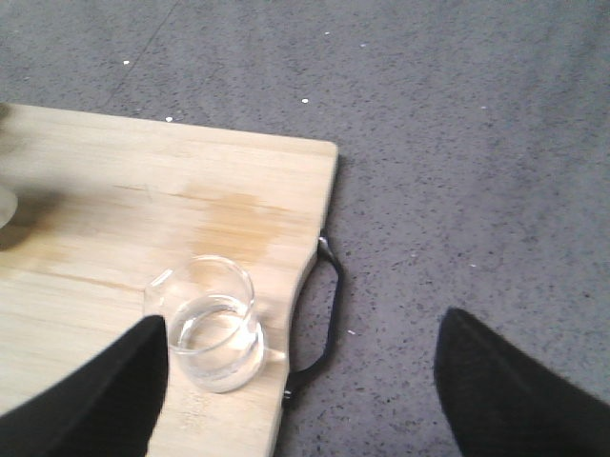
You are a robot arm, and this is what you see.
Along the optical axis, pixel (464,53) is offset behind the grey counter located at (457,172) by 94 mm.
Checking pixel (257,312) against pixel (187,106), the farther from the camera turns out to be pixel (187,106).
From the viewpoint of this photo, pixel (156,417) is 102 mm away.
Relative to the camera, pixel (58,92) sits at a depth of 433 mm.
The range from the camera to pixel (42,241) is 307 mm.
